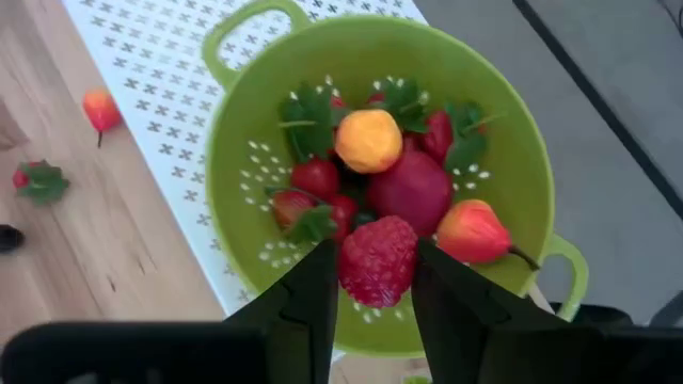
(1) Which horizontal direction does the red raspberry take toward the green colander in this image, right or left?
a: left b: right
Solution: b
(2) To reach the green colander, which is stationary, would the red raspberry move closer to the camera or farther from the camera?
a: closer b: farther
Solution: b
(3) Which way, up or down in the image, would the red raspberry have to slide to end up at the green colander?
a: down b: up
Solution: b
(4) Does the red raspberry have a width larger than 0.89 cm?
a: No b: Yes
Solution: b
